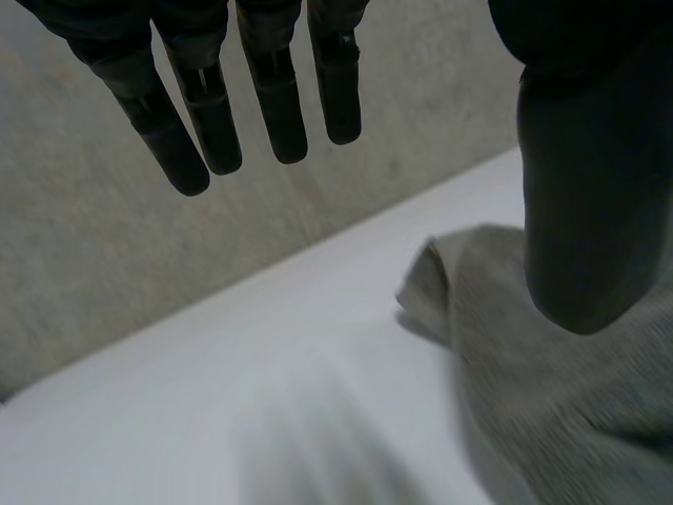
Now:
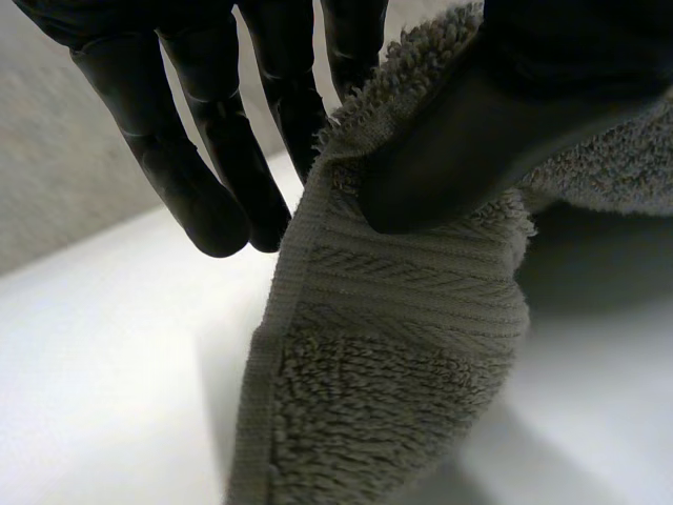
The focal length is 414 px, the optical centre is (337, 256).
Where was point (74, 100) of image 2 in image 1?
[156, 203]
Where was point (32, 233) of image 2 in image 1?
[114, 316]
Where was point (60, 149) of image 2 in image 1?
[142, 244]
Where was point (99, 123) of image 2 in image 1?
[175, 220]
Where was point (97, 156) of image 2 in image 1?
[172, 248]
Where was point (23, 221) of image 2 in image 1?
[108, 306]
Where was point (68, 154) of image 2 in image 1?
[149, 247]
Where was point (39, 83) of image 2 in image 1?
[129, 191]
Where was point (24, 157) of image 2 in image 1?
[113, 252]
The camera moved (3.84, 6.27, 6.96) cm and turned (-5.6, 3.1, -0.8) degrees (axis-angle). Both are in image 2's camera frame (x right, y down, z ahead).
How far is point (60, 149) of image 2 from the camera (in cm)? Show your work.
Match in image 1: (142, 244)
Lens distortion: small
Without the rotation = (142, 244) rotated by (5.6, -3.1, 0.8) degrees = (113, 199)
Parallax in x = 113 - 60 = 53 px
Pixels from centre = 113 - 337 = -224 px
Depth = (focal length * move right - pixels from centre * move ahead) / parallax = (414 * 3.84 - (-224) * 6.96) / 53 = (1589.76 - (-1559.04)) / 53 = 3148.8 / 53 = 59.4 cm
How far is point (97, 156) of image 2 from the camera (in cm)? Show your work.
Match in image 1: (172, 248)
Lens distortion: small
Without the rotation = (172, 248) rotated by (5.6, -3.1, 0.8) degrees = (145, 204)
Parallax in x = 145 - 97 = 48 px
Pixels from centre = 145 - 337 = -192 px
Depth = (focal length * move right - pixels from centre * move ahead) / parallax = (414 * 3.84 - (-192) * 6.96) / 48 = (1589.76 - (-1336.32)) / 48 = 2926.08 / 48 = 61.0 cm
